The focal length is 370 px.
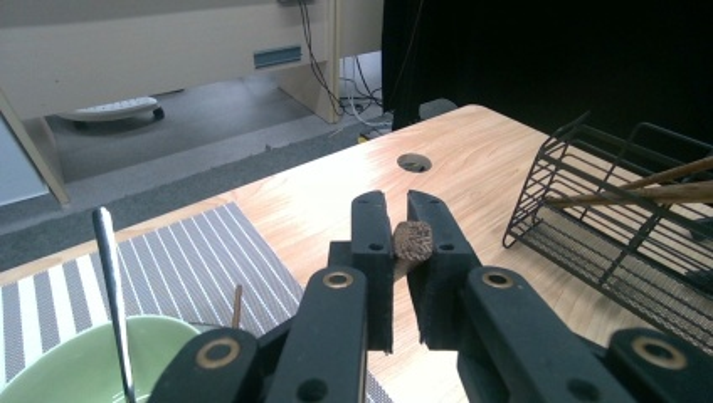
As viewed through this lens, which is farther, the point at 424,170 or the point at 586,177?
the point at 424,170

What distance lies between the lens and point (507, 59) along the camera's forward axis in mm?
1419

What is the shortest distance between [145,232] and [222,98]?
186.0 centimetres

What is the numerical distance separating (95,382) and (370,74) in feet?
6.354

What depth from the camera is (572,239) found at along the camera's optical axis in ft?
1.240

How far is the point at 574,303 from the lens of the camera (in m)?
0.346

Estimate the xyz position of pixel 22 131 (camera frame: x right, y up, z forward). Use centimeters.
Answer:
(-103.0, 21.5, 111.5)

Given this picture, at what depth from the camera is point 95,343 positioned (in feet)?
0.730

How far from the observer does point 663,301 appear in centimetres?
35.4

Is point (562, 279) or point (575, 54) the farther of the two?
point (575, 54)

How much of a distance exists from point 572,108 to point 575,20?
0.922 feet

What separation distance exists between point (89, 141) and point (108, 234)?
5.798ft

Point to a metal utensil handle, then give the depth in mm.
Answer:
(110,277), 228 mm

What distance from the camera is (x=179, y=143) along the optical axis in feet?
5.433

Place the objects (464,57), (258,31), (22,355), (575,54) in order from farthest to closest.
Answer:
(464,57) > (258,31) > (575,54) > (22,355)

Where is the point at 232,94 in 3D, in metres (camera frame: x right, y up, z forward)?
(-0.716, 0.615, 2.097)

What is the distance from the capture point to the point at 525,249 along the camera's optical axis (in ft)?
1.313

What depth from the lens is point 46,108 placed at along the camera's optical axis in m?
1.147

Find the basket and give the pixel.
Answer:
[606,219]

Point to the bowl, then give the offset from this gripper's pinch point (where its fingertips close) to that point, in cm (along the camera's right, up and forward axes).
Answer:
(58, 360), offset (-18.4, -8.5, 9.8)
